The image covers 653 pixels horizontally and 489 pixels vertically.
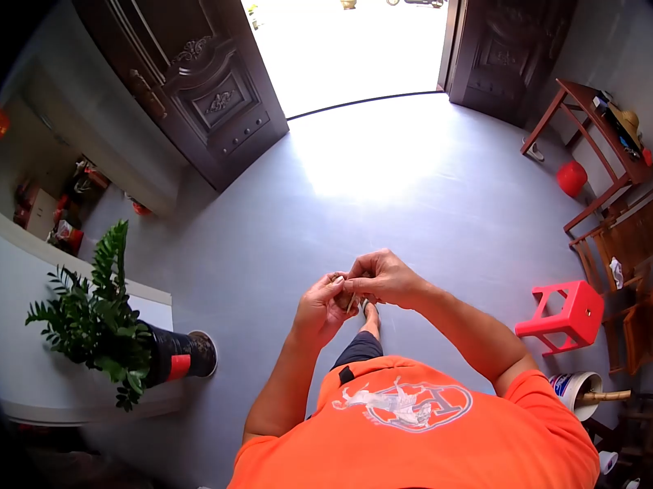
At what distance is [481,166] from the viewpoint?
148.0 centimetres

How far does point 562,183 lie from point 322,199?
2070mm

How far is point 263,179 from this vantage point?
1.880m

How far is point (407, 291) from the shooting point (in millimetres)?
352

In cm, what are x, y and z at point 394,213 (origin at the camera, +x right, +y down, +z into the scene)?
(45.3, -20.7, 162.7)

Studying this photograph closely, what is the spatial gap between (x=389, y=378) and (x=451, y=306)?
16.6 cm

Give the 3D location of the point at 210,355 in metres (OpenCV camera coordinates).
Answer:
(-0.765, 0.703, 1.383)

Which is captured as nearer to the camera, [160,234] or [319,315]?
[319,315]

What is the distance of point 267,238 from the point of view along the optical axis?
1.707 meters

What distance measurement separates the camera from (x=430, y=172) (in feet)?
5.135

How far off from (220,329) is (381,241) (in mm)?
1214

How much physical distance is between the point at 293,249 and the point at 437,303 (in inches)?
52.90

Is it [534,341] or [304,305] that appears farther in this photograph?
[534,341]

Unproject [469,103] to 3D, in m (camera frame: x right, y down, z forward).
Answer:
(1.274, -1.320, 1.768)

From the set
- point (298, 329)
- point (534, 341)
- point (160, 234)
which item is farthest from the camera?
point (160, 234)

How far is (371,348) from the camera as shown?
794mm

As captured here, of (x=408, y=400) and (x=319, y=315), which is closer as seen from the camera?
(x=408, y=400)

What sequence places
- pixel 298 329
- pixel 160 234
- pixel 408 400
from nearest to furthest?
1. pixel 408 400
2. pixel 298 329
3. pixel 160 234

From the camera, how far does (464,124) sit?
5.244 feet

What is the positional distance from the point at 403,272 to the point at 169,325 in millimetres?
1846

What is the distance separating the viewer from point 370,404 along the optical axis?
0.949ft

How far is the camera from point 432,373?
1.264 feet

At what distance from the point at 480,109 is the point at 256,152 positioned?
205.7 centimetres
